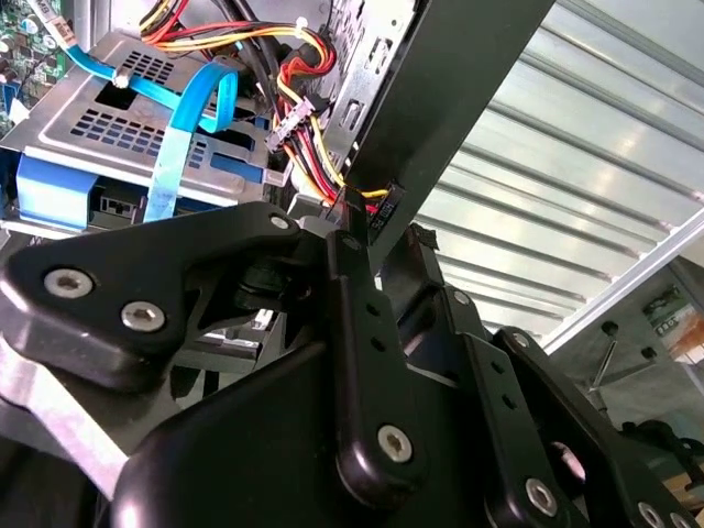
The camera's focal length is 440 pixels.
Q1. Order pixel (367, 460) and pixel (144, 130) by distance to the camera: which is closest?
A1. Pixel (367, 460).

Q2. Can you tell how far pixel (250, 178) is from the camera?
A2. 23.0 cm.

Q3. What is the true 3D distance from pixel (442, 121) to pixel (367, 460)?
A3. 12.5 cm.

